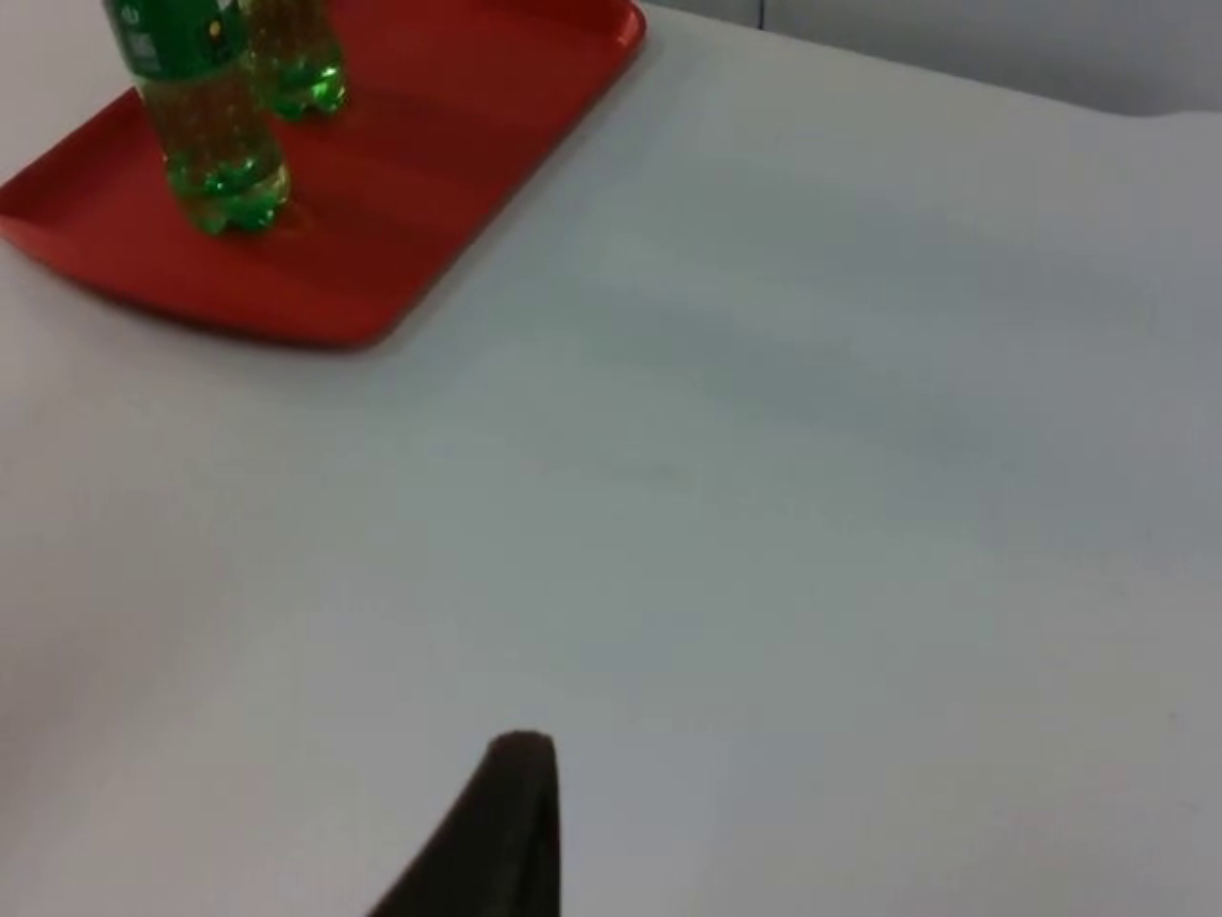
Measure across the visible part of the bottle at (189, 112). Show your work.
True size ≈ 5.2 cm
Opposite edges: (154, 125), (252, 89)
Size in the image = √((252 - 154)² + (125 - 89)²) = 104 px
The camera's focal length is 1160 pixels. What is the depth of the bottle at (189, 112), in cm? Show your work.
Distance from the camera = focal length × true size / size in the image = 1160 × 5.2 / 104 = 58.0 cm
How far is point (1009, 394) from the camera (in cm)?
54.0
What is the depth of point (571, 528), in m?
0.496
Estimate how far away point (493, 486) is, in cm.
51.2
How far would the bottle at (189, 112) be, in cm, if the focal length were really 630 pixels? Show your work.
Distance from the camera = focal length × true size / size in the image = 630 × 5.2 / 104 = 31.5 cm
